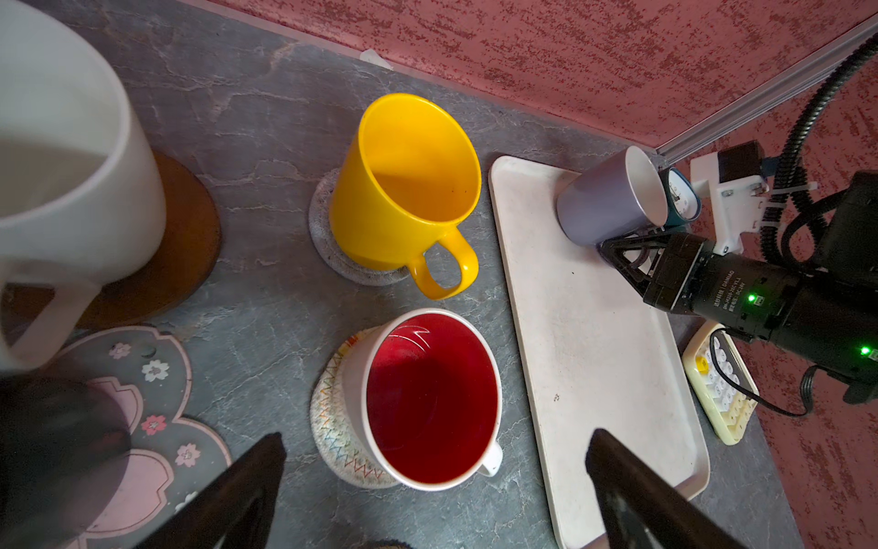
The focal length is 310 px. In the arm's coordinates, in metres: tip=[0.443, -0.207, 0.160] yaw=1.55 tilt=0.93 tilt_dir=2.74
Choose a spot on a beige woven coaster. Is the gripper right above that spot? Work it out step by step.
Beige woven coaster: at (333, 428)
Going straight down, the gripper lands at: (373, 433)
Offset right in the picture ≈ -0.003 m
Offset up in the picture ≈ -0.002 m
Picture right, in the arm's axes = (cos(yaw), sin(yaw)) = (cos(1.55), sin(1.55)) = (0.021, 1.000)
Picture up, in the arm's axes = (-sin(yaw), cos(yaw)) = (-1.000, 0.021)
Move = offset right × picture right + offset up × picture up = -0.003 × (0.021, 1.000) + (-0.002) × (-1.000, 0.021) = (0.002, -0.003) m
New position = tip + move = (0.443, -0.207) + (0.002, -0.003) = (0.445, -0.210) m
Distance to move = √(0.002² + (-0.003)²) = 0.004 m
Lined up (within 0.02 m)? 0.004 < 0.02, so yes
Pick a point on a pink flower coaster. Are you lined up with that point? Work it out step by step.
Pink flower coaster: at (157, 380)
Going straight down, the gripper lands at: (373, 433)
Offset right in the picture ≈ -0.105 m
Offset up in the picture ≈ 0.025 m
Picture right, in the arm's axes = (cos(yaw), sin(yaw)) = (cos(1.55), sin(1.55)) = (0.021, 1.000)
Picture up, in the arm's axes = (-sin(yaw), cos(yaw)) = (-1.000, 0.021)
Move = offset right × picture right + offset up × picture up = -0.105 × (0.021, 1.000) + 0.025 × (-1.000, 0.021) = (-0.027, -0.104) m
New position = tip + move = (0.443, -0.207) + (-0.027, -0.104) = (0.416, -0.311) m
Distance to move = √((-0.027)² + (-0.104)²) = 0.107 m
Lined up (within 0.02 m)? 0.107 ≥ 0.02, so no
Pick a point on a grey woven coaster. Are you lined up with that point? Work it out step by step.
Grey woven coaster: at (323, 238)
Going straight down, the gripper lands at: (373, 433)
Offset right in the picture ≈ -0.026 m
Offset up in the picture ≈ 0.124 m
Picture right, in the arm's axes = (cos(yaw), sin(yaw)) = (cos(1.55), sin(1.55)) = (0.021, 1.000)
Picture up, in the arm's axes = (-sin(yaw), cos(yaw)) = (-1.000, 0.021)
Move = offset right × picture right + offset up × picture up = -0.026 × (0.021, 1.000) + 0.124 × (-1.000, 0.021) = (-0.125, -0.023) m
New position = tip + move = (0.443, -0.207) + (-0.125, -0.023) = (0.318, -0.230) m
Distance to move = √((-0.125)² + (-0.023)²) = 0.127 m
Lined up (within 0.02 m)? 0.127 ≥ 0.02, so no
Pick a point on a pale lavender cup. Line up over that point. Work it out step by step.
Pale lavender cup: at (613, 199)
Going straight down, the gripper lands at: (373, 433)
Offset right in the picture ≈ 0.249 m
Offset up in the picture ≈ 0.198 m
Picture right, in the arm's axes = (cos(yaw), sin(yaw)) = (cos(1.55), sin(1.55)) = (0.021, 1.000)
Picture up, in the arm's axes = (-sin(yaw), cos(yaw)) = (-1.000, 0.021)
Move = offset right × picture right + offset up × picture up = 0.249 × (0.021, 1.000) + 0.198 × (-1.000, 0.021) = (-0.193, 0.253) m
New position = tip + move = (0.443, -0.207) + (-0.193, 0.253) = (0.250, 0.046) m
Distance to move = √((-0.193)² + 0.253²) = 0.318 m
Lined up before the move (within 0.02 m)? 0.318 ≥ 0.02, so no
